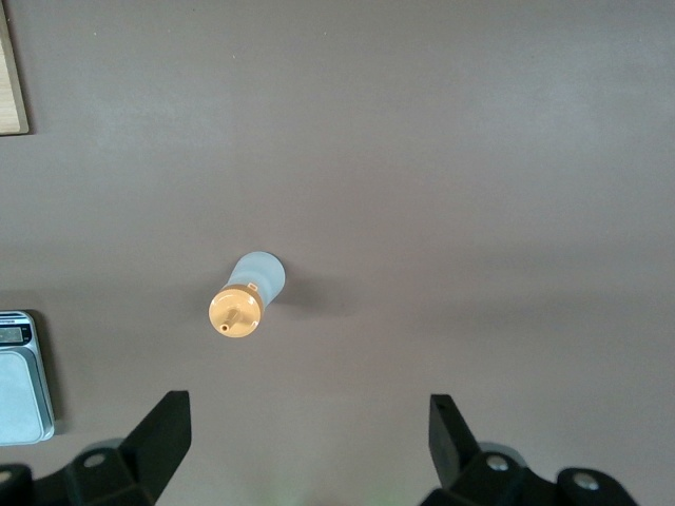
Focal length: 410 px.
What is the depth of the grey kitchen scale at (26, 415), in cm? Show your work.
True span ≈ 19.3 cm
Edge pixels: (26, 313), (26, 443)
Span in the image = 443 - 313 = 130 px
Distance = focal length × true span / span in the image = 410 × 19.3 / 130 = 60.9 cm
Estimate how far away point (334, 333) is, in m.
0.589
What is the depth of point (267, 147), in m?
0.535
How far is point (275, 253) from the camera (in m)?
0.565
